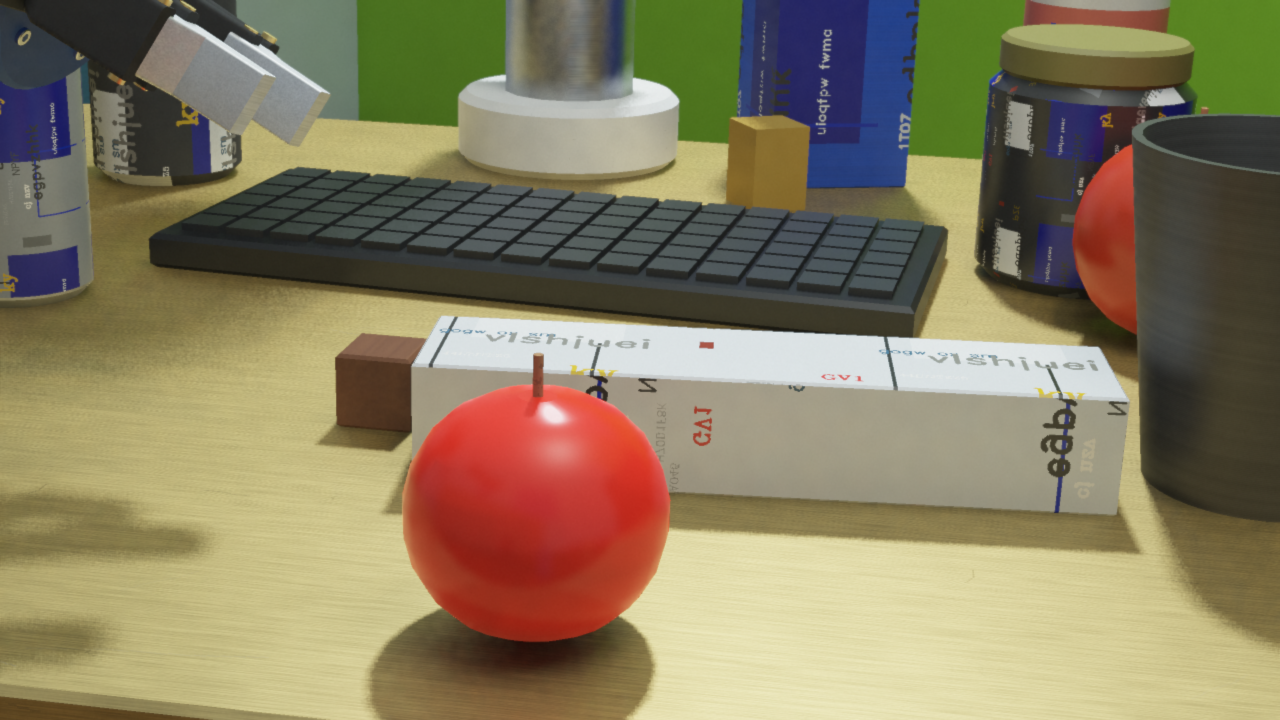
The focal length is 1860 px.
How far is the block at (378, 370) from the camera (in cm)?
58.0
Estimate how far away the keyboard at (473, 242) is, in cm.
73.7
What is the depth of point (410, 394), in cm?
56.6
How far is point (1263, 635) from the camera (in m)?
0.456
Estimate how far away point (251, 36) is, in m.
0.527
